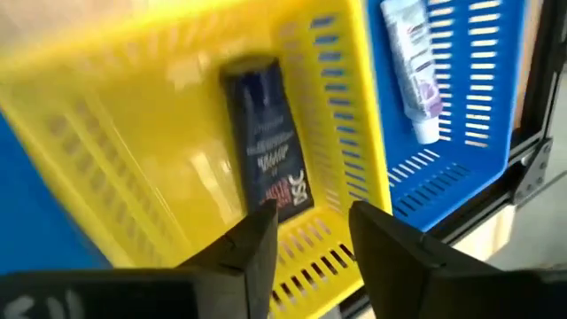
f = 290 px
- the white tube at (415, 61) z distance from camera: 0.177 meters
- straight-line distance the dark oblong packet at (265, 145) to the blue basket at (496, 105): 0.142 meters
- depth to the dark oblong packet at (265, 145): 0.149 meters
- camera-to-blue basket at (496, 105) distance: 0.174 meters
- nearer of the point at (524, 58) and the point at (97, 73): the point at (97, 73)
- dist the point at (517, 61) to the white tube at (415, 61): 0.052 meters
